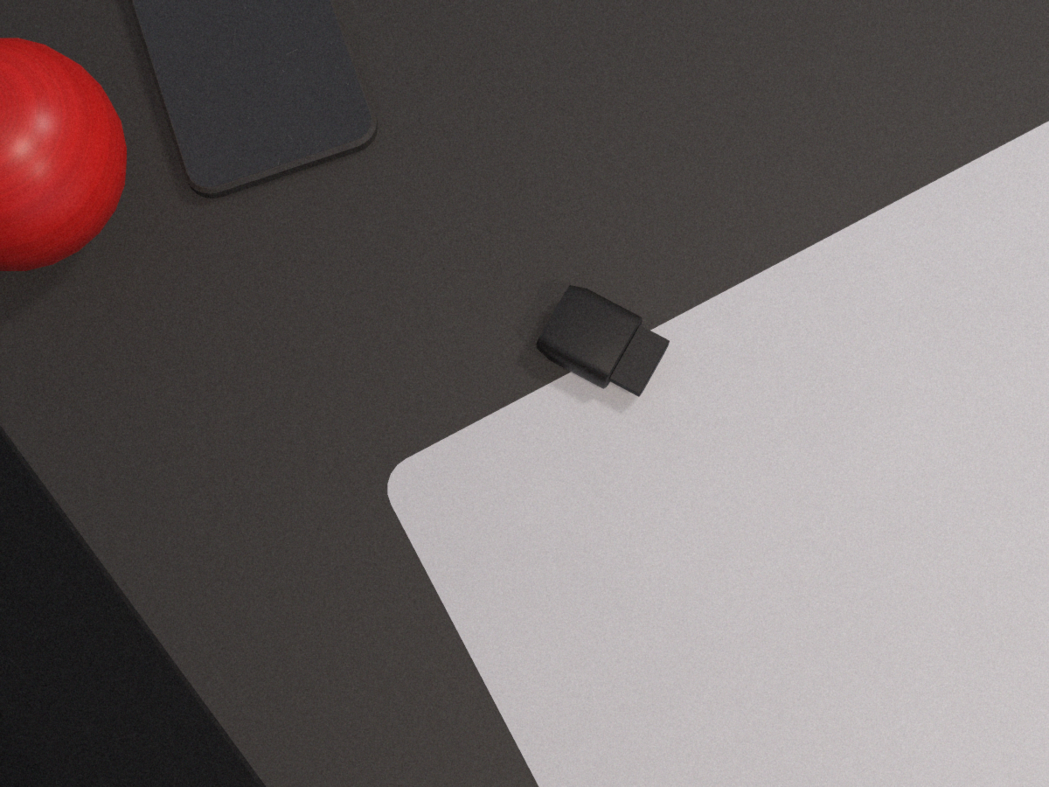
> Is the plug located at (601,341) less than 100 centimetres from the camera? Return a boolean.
true
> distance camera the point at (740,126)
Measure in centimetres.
roughly 59.3 centimetres
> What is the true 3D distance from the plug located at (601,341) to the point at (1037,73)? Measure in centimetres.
roughly 20.7 centimetres
